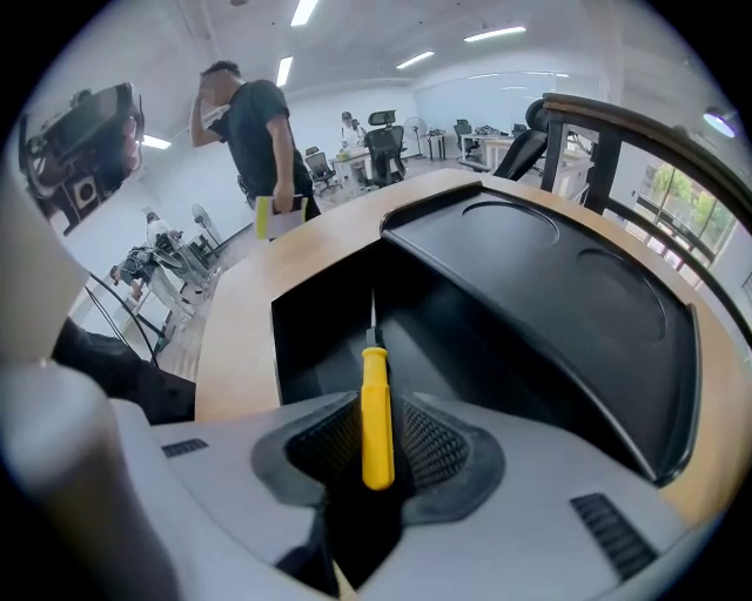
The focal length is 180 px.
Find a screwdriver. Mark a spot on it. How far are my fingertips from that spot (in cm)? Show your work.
Where the fingertips would meet: at (366, 387), depth ≈ 10.7 cm
Screwdriver: at (375, 432), depth ≈ 9.7 cm
Forward = object depth − fingertip depth = 9.7 − 10.7 = -1.0 cm
Right of the fingertips ≈ 0.5 cm
Down from the fingertips ≈ 2.7 cm
Total distance = √(forward² + right² + down²) = √((-1.0)² + 0.5² + 2.7²) = 2.9 cm
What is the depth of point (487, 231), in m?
0.12
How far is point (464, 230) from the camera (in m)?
0.12
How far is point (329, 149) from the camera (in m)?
3.47
